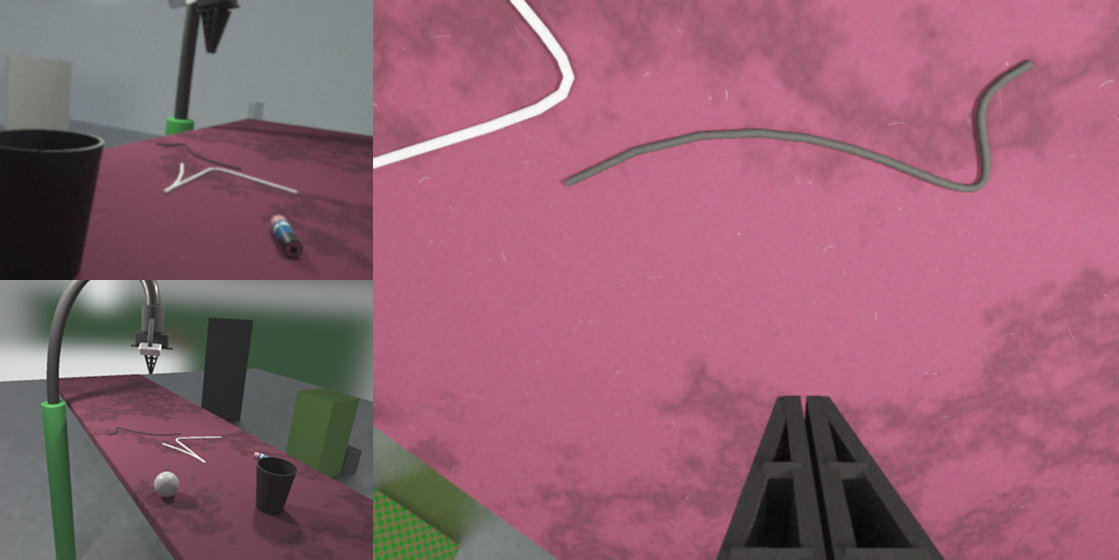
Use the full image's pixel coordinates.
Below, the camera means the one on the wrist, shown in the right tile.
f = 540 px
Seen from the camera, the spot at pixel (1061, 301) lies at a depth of 330 millimetres.
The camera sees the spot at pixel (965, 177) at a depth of 292 millimetres.
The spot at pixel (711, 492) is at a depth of 412 millimetres.
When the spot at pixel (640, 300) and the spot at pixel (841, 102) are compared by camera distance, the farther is the spot at pixel (640, 300).
